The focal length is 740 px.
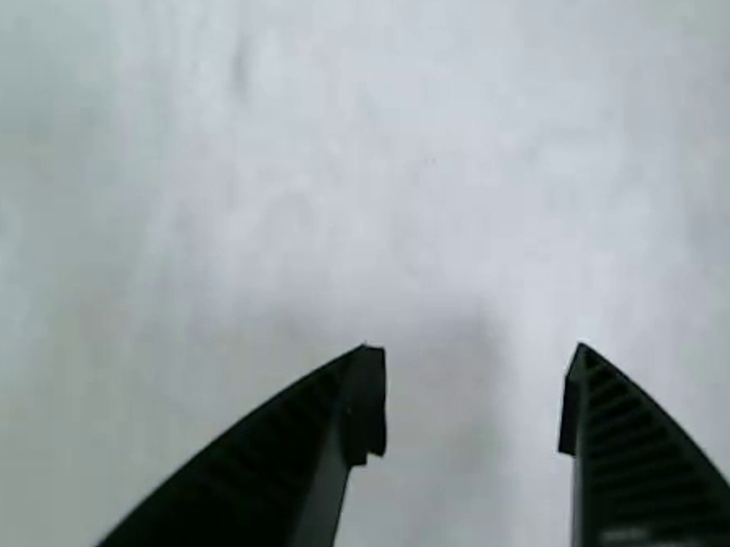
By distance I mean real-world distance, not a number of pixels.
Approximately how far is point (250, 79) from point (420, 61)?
39mm

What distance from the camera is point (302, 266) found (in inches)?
6.28

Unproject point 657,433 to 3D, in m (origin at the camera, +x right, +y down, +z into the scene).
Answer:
(0.041, 0.022, 0.101)

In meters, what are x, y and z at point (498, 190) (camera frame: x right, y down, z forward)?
(0.028, -0.018, 0.153)

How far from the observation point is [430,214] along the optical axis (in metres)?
0.155

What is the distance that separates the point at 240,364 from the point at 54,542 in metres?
0.053

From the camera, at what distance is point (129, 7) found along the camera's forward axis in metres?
0.181

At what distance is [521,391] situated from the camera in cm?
14.5

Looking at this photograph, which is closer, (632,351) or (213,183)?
(632,351)

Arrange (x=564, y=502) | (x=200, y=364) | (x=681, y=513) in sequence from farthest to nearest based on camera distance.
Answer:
(x=200, y=364)
(x=564, y=502)
(x=681, y=513)

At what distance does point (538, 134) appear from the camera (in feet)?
0.503

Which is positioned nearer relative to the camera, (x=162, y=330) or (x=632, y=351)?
(x=632, y=351)

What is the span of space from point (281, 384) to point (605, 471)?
0.260ft

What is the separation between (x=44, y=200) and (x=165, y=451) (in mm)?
65

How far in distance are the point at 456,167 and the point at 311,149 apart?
0.033 m

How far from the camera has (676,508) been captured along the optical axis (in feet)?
0.279

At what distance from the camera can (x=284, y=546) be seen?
0.084m

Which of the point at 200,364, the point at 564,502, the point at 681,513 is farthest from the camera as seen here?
the point at 200,364

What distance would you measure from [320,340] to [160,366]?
36 mm

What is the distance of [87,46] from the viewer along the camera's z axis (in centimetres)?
18.1

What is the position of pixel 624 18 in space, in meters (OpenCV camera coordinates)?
(0.055, -0.054, 0.154)

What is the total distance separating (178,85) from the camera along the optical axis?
17.4 centimetres
